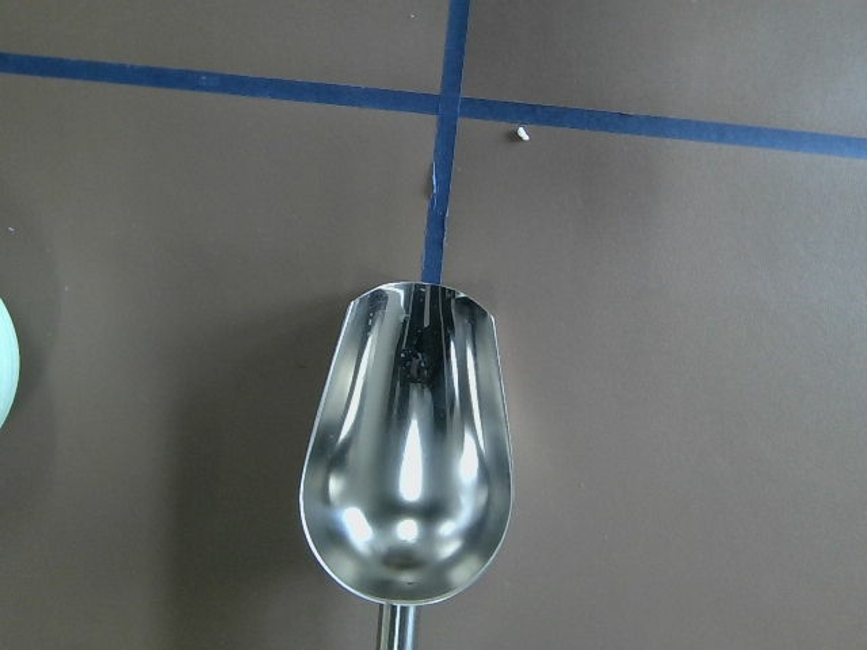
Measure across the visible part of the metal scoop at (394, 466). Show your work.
Physical size ≈ 9.6 cm
Edges: (305, 466), (510, 466)
Apparent size = 510 - 305 = 205 px
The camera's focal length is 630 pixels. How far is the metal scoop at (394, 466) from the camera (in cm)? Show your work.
Distance = focal length · physical size / apparent size = 630 · 9.6 / 205 = 29.5 cm
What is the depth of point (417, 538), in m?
0.289
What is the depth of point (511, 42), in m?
0.310
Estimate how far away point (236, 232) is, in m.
0.316
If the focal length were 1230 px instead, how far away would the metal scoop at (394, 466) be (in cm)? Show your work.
Distance = focal length · physical size / apparent size = 1230 · 9.6 / 205 = 57.6 cm
